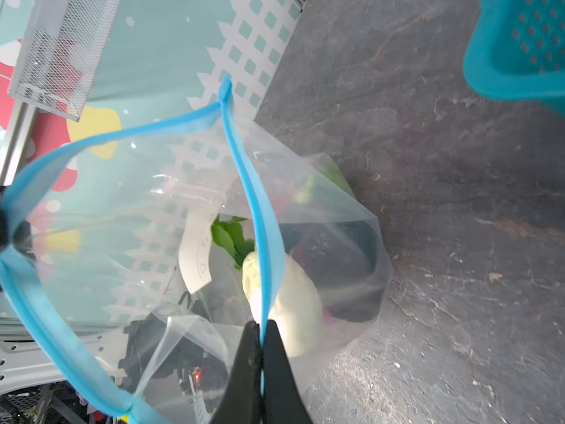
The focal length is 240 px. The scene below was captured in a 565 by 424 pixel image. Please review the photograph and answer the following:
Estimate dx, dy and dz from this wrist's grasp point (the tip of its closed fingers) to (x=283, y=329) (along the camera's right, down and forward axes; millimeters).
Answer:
(9, 12, 35)

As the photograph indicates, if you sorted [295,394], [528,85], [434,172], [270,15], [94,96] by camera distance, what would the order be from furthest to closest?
[270,15] → [94,96] → [434,172] → [528,85] → [295,394]

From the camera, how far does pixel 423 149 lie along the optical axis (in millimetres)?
275

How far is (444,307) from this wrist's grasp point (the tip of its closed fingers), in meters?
0.205

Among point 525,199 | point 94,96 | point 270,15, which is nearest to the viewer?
point 525,199

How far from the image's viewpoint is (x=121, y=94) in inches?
19.44

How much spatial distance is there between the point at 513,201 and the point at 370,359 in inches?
7.38

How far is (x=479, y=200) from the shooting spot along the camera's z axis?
0.230 metres

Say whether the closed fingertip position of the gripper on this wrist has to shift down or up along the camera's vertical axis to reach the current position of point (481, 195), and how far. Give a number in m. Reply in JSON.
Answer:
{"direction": "up", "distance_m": 0.061}

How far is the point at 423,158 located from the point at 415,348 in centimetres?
18.0

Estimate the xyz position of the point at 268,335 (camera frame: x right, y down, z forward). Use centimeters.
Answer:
(-0.5, 4.0, 8.3)

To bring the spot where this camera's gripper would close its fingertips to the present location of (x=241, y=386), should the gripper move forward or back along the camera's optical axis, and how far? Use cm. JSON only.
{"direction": "back", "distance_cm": 3.2}

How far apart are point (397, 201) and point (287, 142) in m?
0.248

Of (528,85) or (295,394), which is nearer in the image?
(295,394)

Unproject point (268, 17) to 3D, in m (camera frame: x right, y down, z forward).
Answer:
(-0.038, -0.476, 0.602)

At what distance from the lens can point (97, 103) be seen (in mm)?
477

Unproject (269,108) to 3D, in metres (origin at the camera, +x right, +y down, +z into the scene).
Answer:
(-0.034, -0.232, 0.555)

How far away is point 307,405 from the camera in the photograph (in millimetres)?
297

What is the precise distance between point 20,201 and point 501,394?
0.315 metres

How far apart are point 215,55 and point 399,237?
572 mm

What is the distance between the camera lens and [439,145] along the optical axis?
26.6cm

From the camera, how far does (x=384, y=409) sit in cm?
24.2

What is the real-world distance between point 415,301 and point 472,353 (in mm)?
51

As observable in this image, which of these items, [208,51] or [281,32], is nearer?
[208,51]

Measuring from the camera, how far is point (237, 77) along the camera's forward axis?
0.614 metres

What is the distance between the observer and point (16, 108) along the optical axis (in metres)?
0.397

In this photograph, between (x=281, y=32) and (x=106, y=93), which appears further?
(x=281, y=32)
